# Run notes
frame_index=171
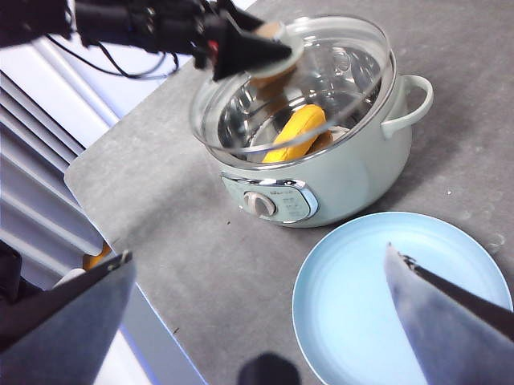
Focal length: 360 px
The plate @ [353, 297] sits 15.1 inches from the camera.
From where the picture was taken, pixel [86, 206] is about 27.1 inches away.
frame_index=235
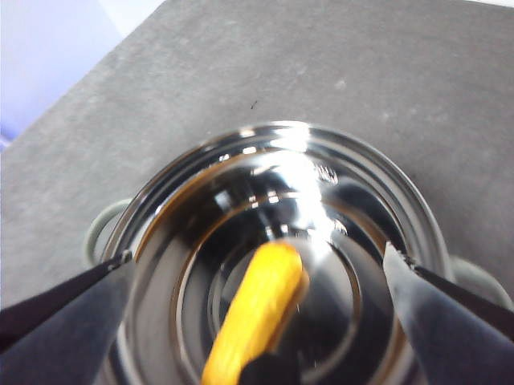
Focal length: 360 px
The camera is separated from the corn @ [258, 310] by 10.8 inches.
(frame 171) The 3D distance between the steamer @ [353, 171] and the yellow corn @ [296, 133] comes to 4.4 inches.
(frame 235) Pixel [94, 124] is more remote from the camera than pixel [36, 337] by 19.1 inches.
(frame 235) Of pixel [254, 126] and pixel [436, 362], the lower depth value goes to pixel [436, 362].
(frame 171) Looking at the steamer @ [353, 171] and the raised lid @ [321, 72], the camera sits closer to the steamer.
